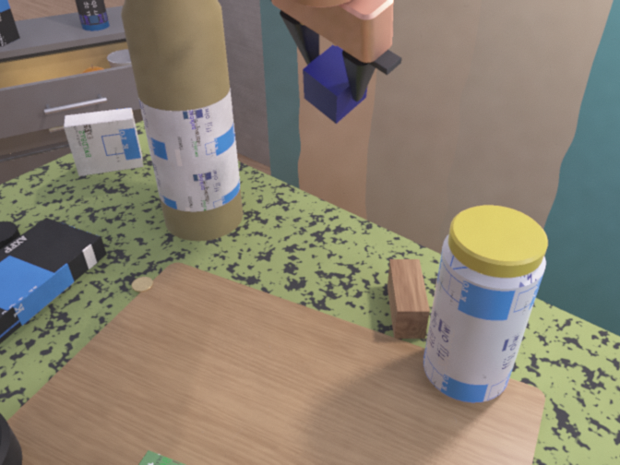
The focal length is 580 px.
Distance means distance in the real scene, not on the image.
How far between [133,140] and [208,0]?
272mm

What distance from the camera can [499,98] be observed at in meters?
0.764

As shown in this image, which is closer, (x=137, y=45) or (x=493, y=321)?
(x=493, y=321)

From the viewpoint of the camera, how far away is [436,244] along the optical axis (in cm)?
96.8

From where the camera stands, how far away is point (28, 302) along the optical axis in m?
0.539

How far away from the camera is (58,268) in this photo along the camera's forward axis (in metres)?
0.565

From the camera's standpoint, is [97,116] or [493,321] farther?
[97,116]

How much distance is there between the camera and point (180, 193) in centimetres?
59.7

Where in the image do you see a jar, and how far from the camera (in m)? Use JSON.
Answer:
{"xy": [482, 301], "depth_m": 0.389}

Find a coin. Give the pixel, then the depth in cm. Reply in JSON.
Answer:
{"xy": [142, 284], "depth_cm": 57.5}

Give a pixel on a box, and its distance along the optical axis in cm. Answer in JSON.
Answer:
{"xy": [103, 141], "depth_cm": 71.8}

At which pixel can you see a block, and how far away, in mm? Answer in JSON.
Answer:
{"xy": [408, 299], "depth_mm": 510}

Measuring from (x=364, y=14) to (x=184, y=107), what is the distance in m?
0.223

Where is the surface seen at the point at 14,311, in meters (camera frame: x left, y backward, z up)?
(0.264, -0.528, -0.071)

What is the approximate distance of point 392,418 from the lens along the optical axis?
454 millimetres

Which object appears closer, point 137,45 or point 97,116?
point 137,45

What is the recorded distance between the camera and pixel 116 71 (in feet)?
4.378

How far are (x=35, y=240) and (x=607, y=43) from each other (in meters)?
0.658

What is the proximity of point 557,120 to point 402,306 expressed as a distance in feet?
1.267

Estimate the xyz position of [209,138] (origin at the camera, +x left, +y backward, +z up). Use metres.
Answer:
(0.097, -0.565, 0.091)

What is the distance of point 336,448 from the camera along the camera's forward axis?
17.09 inches
